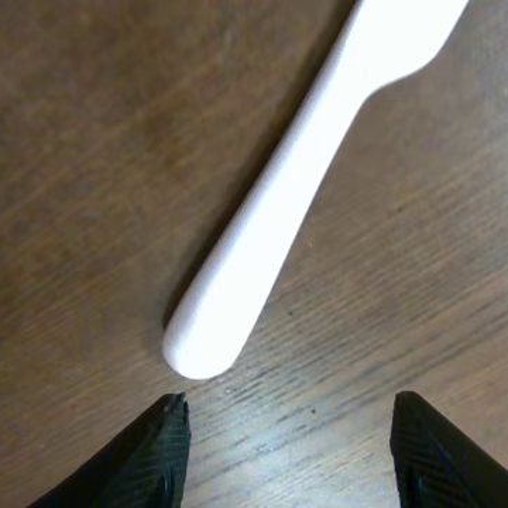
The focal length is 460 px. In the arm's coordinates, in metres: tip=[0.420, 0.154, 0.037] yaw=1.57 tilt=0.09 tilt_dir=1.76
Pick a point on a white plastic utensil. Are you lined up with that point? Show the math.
White plastic utensil: at (397, 30)
Going straight down, the gripper lands at: (277, 302)
Error right in the image ≈ 0.029 m
Error up in the image ≈ 0.073 m
Image right, in the arm's axes = (cos(yaw), sin(yaw)) = (cos(1.57), sin(1.57)) = (0.001, 1.000)
Image up, in the arm's axes = (-sin(yaw), cos(yaw)) = (-1.000, 0.001)
Move = error right × image right + error up × image up = 0.029 × (0.001, 1.000) + 0.073 × (-1.000, 0.001) = (-0.073, 0.029) m
Target = tip + move = (0.420, 0.154) + (-0.073, 0.029) = (0.347, 0.183) m
Length of the move = √((-0.073)² + 0.029²) = 0.079 m
Lined up (within 0.02 m)? 0.079 ≥ 0.02, so no
